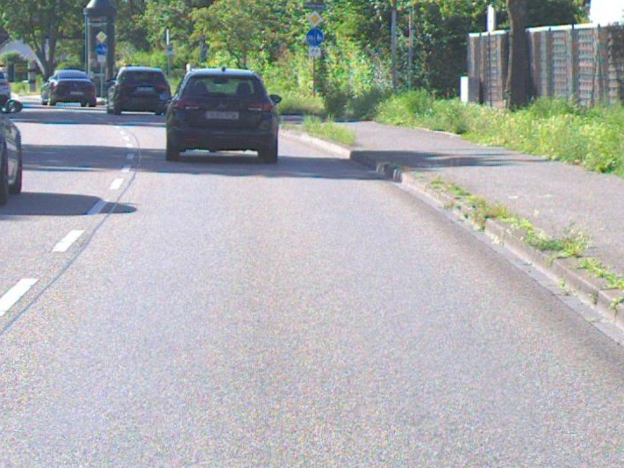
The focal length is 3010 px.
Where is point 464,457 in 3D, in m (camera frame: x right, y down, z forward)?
(0.62, 0.90, 12.25)

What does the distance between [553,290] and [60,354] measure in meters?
6.02

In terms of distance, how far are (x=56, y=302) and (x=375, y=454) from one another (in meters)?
7.35

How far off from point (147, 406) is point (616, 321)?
6.02 metres

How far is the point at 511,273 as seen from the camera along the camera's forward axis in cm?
2316

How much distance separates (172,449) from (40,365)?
332 cm

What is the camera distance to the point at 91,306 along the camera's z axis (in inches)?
760

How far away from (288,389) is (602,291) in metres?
6.35

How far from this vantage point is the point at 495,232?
28.7 meters

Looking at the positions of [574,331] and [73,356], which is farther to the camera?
[574,331]

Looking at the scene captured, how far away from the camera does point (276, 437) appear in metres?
12.8

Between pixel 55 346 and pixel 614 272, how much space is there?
590cm

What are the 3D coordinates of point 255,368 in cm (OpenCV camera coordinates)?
(-29, 69, 1560)

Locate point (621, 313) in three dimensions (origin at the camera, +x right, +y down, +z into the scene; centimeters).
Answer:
(200, 51, 1952)

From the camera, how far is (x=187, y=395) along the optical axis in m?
14.3

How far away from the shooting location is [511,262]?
81.0 ft

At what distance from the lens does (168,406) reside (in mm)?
13822

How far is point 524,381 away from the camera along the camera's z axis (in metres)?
15.4

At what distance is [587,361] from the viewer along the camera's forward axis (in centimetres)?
1647
